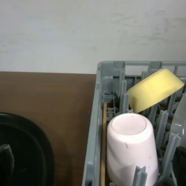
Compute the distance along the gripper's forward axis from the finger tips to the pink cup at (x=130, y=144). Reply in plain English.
The forward distance from the fingertips along the approach axis to the pink cup at (x=130, y=144) is 8.4 cm.

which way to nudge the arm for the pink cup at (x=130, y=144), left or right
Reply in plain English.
To reach the pink cup at (x=130, y=144), the hand has to go right.

